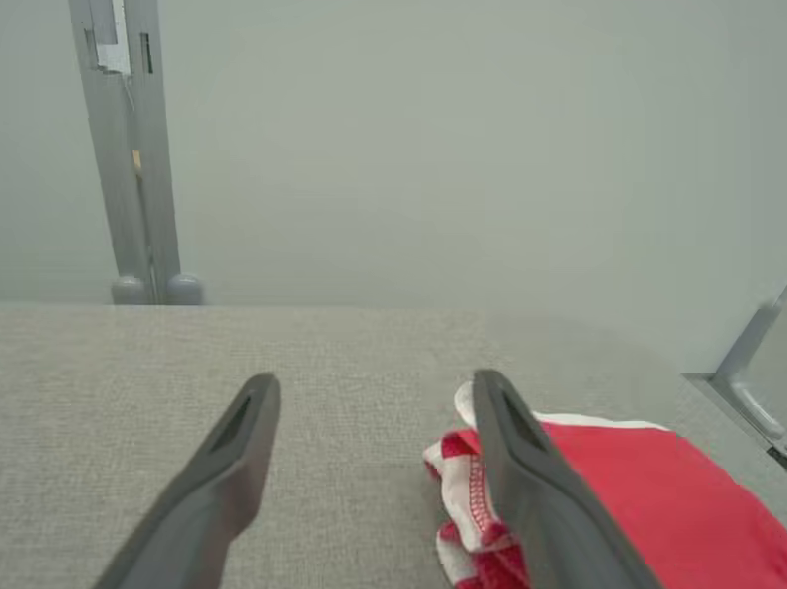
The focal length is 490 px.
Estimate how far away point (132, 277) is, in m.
0.602
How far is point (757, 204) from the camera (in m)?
0.707
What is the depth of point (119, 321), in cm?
32.4
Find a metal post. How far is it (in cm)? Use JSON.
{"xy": [128, 150], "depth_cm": 52.2}
